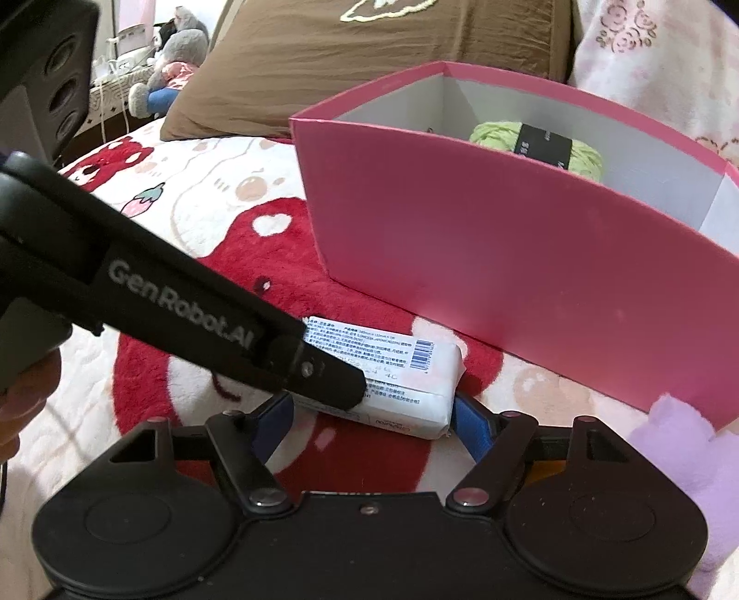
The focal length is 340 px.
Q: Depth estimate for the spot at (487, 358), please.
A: 17.5cm
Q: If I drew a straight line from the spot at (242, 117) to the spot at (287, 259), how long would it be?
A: 30.5cm
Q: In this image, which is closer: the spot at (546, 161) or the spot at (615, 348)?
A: the spot at (615, 348)
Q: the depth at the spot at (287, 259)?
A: 23.2cm
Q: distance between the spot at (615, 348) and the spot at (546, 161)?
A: 14.4cm
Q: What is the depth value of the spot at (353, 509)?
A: 5.6cm
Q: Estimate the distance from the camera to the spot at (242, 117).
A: 38.8cm
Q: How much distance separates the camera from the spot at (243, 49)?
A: 37.8cm
